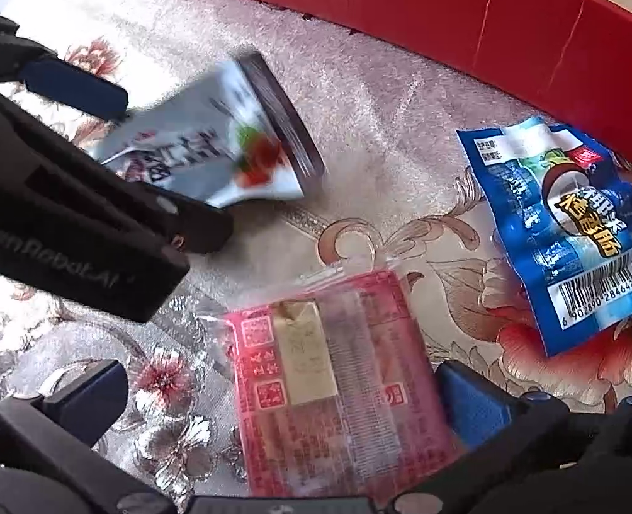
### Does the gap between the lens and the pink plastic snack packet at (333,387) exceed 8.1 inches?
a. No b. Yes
a

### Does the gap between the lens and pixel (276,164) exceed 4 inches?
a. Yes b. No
a

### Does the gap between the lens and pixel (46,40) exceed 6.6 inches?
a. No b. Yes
b

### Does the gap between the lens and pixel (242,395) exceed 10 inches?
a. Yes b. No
b

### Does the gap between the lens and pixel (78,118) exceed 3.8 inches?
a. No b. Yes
b

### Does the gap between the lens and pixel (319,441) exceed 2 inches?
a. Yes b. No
a

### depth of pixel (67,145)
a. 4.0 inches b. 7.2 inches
a

